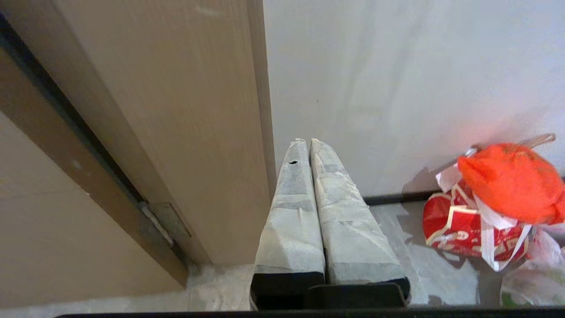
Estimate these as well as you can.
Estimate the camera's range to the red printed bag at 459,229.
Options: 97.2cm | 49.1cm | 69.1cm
69.1cm
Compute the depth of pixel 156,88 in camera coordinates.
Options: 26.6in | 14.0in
14.0in
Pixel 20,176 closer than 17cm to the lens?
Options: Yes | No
No
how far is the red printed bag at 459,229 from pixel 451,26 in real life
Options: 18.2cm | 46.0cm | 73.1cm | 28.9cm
46.0cm
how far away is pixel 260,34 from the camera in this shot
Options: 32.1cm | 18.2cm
32.1cm
